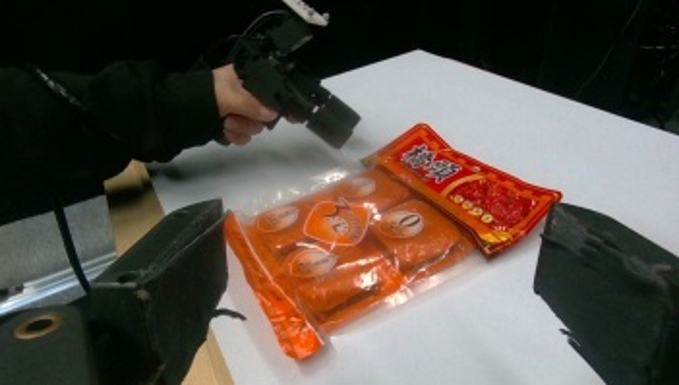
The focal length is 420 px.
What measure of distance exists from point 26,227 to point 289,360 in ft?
5.546

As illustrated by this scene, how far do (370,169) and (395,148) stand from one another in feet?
0.125

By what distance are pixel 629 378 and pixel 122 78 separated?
434 millimetres

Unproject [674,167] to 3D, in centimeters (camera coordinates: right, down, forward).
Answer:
(32.1, -2.4, 40.1)

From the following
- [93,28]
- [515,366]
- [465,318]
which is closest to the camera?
[515,366]

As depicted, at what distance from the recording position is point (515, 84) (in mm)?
597

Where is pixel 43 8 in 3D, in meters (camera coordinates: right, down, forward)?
(-0.671, -0.417, 0.961)

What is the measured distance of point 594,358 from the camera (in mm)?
78

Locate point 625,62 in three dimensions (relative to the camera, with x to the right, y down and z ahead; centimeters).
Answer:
(97.3, -44.1, 143.4)

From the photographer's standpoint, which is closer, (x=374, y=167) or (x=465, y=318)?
(x=465, y=318)

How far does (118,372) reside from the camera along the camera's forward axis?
2.53 inches

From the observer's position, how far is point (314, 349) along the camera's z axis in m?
0.275

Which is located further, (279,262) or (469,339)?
(279,262)

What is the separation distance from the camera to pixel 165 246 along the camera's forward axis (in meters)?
0.073

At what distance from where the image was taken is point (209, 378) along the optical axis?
29.1cm

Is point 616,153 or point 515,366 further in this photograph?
point 616,153

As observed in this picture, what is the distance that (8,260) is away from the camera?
1395 mm

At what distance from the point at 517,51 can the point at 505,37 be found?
70 mm

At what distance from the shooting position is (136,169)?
0.536 metres

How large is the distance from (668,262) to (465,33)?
5.588 feet

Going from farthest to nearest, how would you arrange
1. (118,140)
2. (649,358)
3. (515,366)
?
(118,140)
(515,366)
(649,358)

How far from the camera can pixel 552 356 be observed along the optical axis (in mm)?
257
